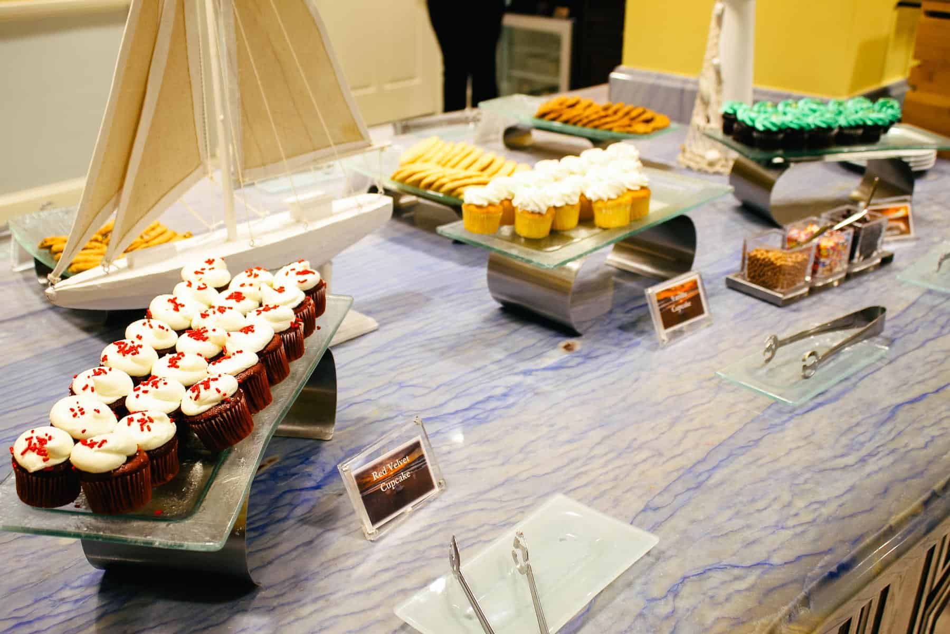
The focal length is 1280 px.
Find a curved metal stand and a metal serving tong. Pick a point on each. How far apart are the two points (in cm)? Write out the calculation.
Curved metal stand: pixel (799, 207), depth ≈ 255.8 cm
Metal serving tong: pixel (845, 322), depth ≈ 197.5 cm
Offset in the image plane ≈ 24.0 cm
Depth offset = 255.8 - 197.5 = 58.3 cm
Straight-line distance = √(offset in the image plane² + depth offset²) = √(24.0² + 58.3²) = 63.0 cm
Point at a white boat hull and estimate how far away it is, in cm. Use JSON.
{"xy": [237, 254], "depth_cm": 185.2}
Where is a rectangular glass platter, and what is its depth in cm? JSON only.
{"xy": [591, 236], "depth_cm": 198.4}
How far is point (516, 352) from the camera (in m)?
1.974
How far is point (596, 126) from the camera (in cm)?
268.7
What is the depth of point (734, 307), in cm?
211.5
